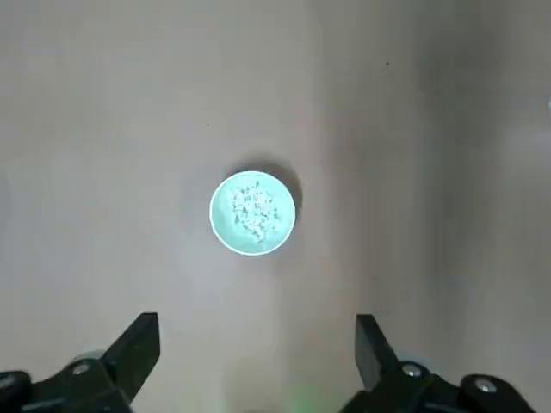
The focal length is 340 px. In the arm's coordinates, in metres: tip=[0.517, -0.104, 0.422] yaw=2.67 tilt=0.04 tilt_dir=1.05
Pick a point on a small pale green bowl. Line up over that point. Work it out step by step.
Small pale green bowl: at (234, 234)
Spot straight below the gripper: (276, 200)
Error right in the picture ~ -0.070 m
Error up in the picture ~ -0.056 m
Picture right, in the arm's axes = (cos(yaw), sin(yaw)) = (cos(2.67), sin(2.67)) = (-0.891, 0.454)
Picture up, in the arm's axes = (-sin(yaw), cos(yaw)) = (-0.454, -0.891)
Move = error right * picture right + error up * picture up = -0.070 * (-0.891, 0.454) + (-0.056) * (-0.454, -0.891) = (0.088, 0.018) m
Target = tip + move = (0.517, -0.104) + (0.088, 0.018) = (0.605, -0.086) m
Distance to move = sqrt(0.088**2 + 0.018**2) = 0.090 m
Lined up to begin with (within 0.02 m)? 0.090 >= 0.02, so no
